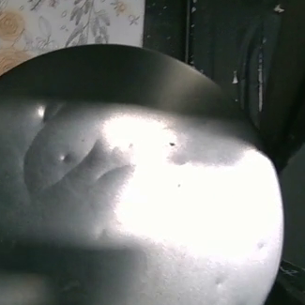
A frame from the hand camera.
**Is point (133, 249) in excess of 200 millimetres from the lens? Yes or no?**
No.

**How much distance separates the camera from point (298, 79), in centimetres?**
~8.1 centimetres.

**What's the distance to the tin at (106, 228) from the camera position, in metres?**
~0.088 metres.

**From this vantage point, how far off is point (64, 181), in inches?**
~3.5 inches.

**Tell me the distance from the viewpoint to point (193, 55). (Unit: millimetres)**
~353 millimetres.

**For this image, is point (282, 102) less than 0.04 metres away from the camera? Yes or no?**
No.

